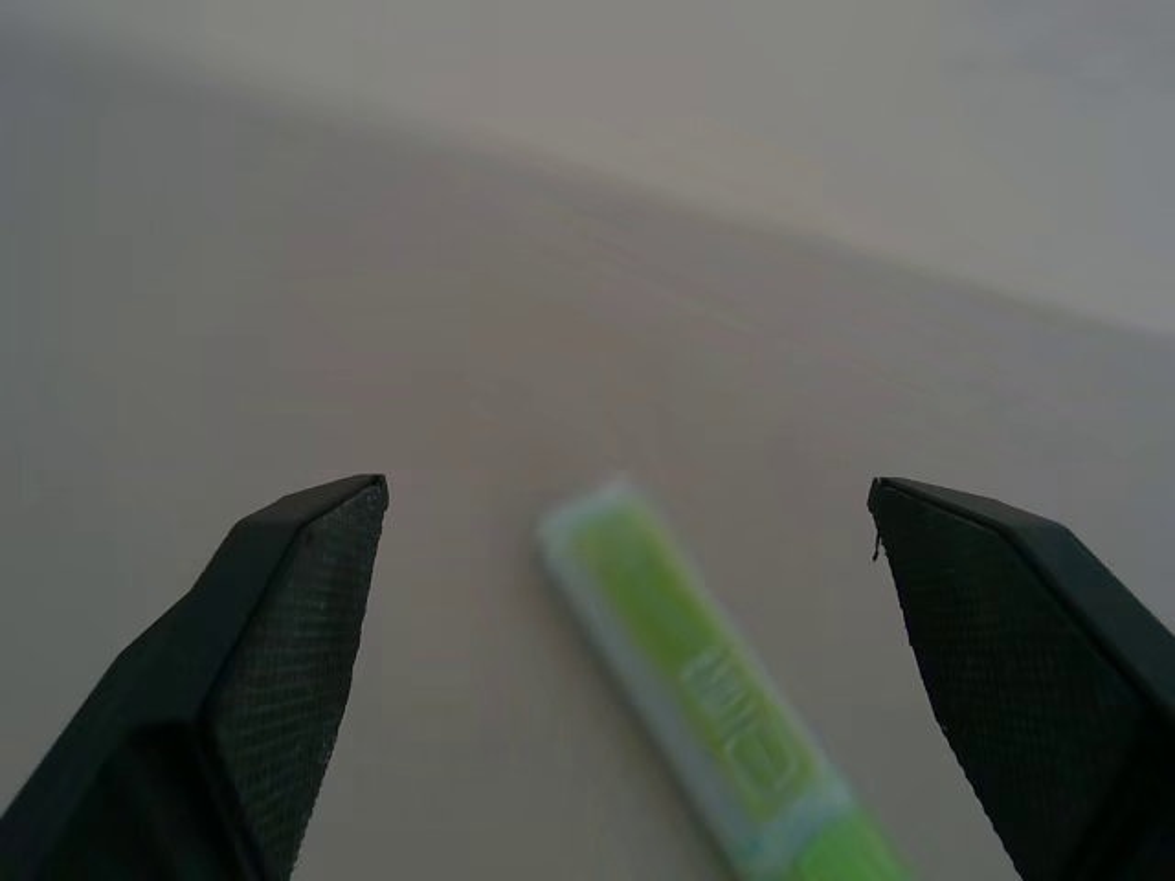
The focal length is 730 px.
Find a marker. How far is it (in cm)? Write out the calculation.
Position in the image: (707, 705)
Edge pixels: (655, 745), (766, 672)
Span in pixels = sqrt((766 - 655)**2 + (745 - 672)**2) = 133 px
Actual span ~ 2.9 cm
Depth = focal length * actual span / span in pixels = 730 * 2.9 / 133 = 15.9 cm
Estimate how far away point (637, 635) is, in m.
0.157
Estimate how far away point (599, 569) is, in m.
0.163
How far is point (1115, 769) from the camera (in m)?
0.059
